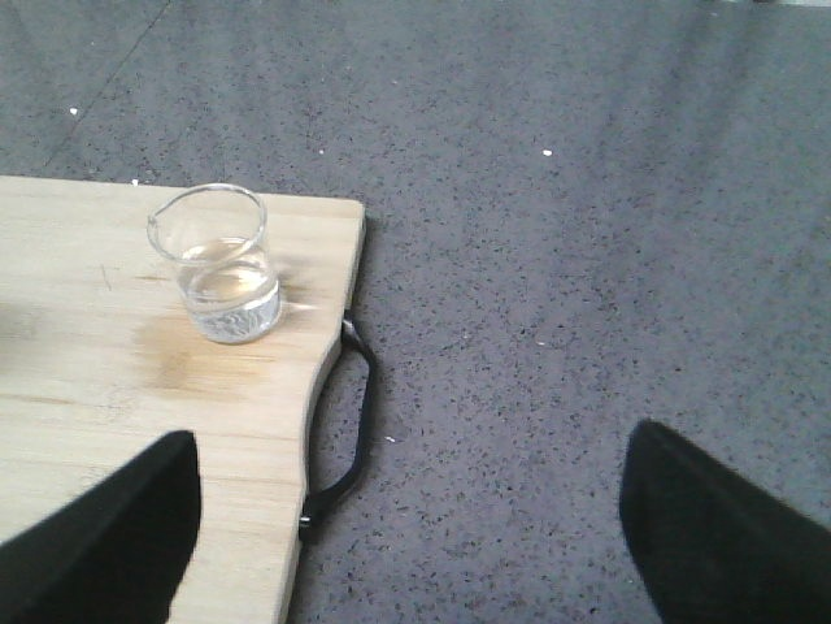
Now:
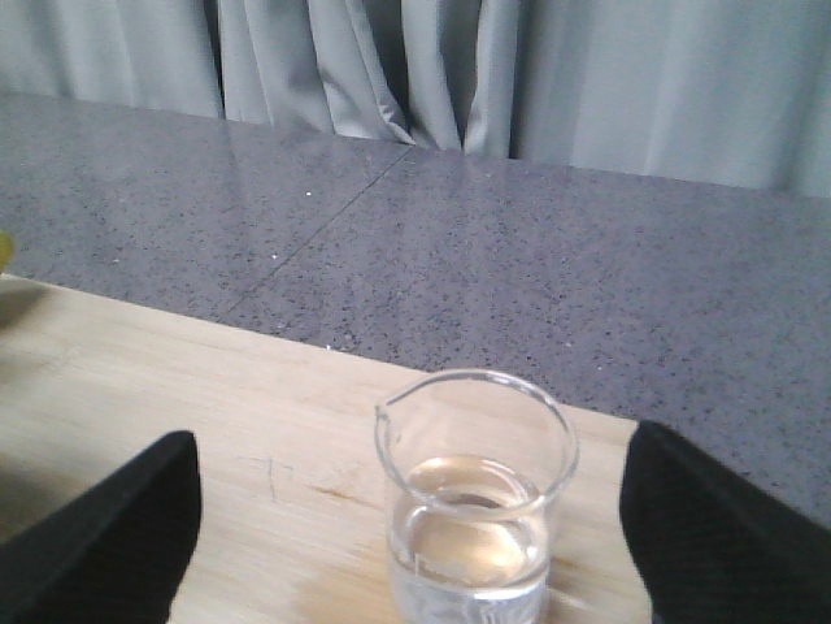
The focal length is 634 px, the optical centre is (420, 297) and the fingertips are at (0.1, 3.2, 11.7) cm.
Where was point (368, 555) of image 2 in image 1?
[178, 307]
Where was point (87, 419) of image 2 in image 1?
out of view
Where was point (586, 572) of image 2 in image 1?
[309, 290]
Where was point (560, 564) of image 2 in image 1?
[294, 289]
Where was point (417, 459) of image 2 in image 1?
[184, 245]
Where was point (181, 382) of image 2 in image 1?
[21, 226]
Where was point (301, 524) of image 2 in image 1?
[131, 299]
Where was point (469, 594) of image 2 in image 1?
[234, 309]
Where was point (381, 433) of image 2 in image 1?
[151, 233]
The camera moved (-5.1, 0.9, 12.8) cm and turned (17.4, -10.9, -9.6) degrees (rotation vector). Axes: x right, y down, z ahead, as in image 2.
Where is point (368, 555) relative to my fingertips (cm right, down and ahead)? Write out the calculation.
In image 1: (178, 307)
Lens distortion: small
Without the rotation = (178, 307) rotated by (-17.4, 10.9, 9.6) degrees = (287, 469)
Parallax in y = 469 - 555 = -86 px
Pixels from centre = 469 - 297 = 172 px
Depth = (focal length * move down - pixels from centre * move ahead) / parallax = (634 * 0.9 - 172 * 12.8) / (-86) = (570.6 - 2201.6) / (-86) = -1631 / (-86) = 19.0 cm
Right of the camera = (x - centre x) * depth / focal length = (368 - 420) * 19.0 / 634 = -1.6 cm
Down from the camera = (y - centre y) * depth / focal length = (555 - 297) * 19.0 / 634 = 7.7 cm
Offset = (right, down, depth) - fingertips = (-1.6, 7.7, 19.0) - (0.1, 3.2, 11.7) = (-1.7, 4.5, 7.3) cm
Between the fingers? no
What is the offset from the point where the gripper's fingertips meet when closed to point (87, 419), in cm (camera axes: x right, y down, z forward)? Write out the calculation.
In image 1: out of view, so can't triangulate
Depth: about 24.2 cm
Right of the camera = (x - centre x) * depth / focal length = (87 - 420) * 24.2 / 634 = -12.7 cm
Down from the camera = (y - centre y) * depth / focal length = (419 - 297) * 24.2 / 634 = 4.7 cm
Offset = (right, down, depth) - fingertips = (-12.7, 4.7, 24.2) - (0.1, 3.2, 11.7) = (-12.8, 1.5, 12.5) cm
Between the fingers? no
